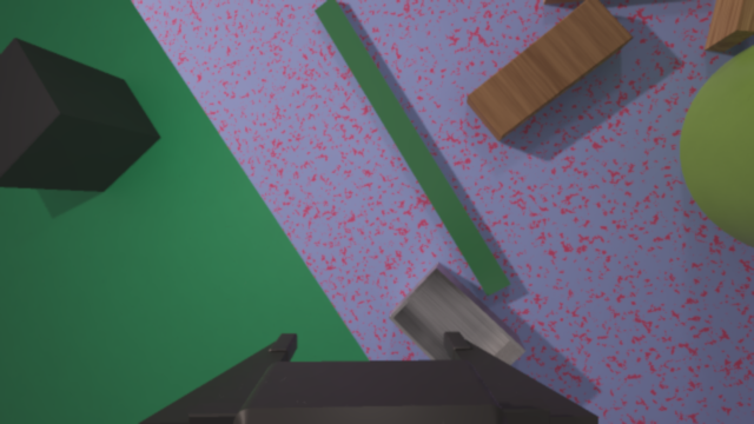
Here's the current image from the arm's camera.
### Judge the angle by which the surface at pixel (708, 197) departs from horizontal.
about 88 deg

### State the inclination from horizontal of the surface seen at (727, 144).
about 88 deg

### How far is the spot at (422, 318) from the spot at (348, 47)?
about 199mm

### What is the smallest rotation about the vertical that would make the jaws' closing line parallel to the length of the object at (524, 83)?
about 37 deg

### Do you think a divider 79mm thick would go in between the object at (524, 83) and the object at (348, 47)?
nope

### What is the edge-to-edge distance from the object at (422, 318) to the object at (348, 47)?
about 6mm

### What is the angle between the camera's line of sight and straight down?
about 13 deg

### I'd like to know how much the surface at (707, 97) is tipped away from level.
about 88 deg

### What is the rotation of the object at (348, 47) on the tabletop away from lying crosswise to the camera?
about 59 deg

